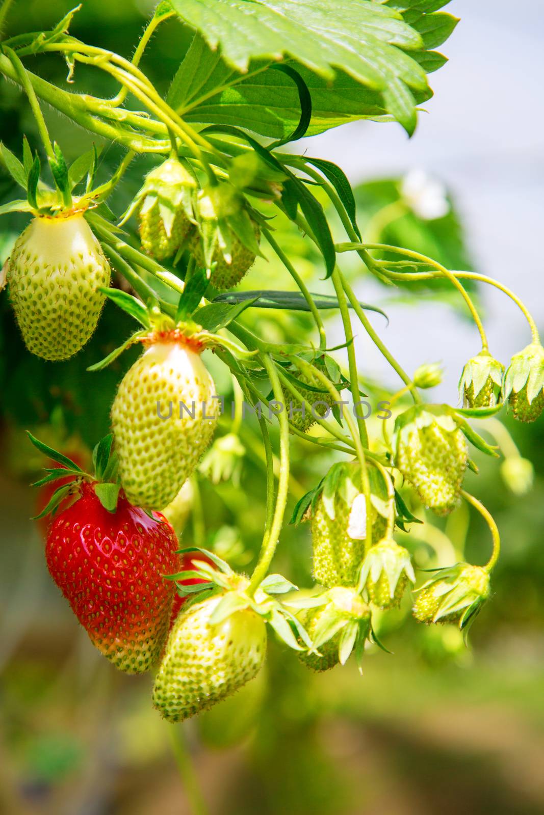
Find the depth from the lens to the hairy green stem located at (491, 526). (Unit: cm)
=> 29
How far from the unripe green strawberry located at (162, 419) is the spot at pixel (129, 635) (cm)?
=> 7
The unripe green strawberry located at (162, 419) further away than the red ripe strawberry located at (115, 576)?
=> No
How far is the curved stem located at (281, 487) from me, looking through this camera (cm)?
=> 26
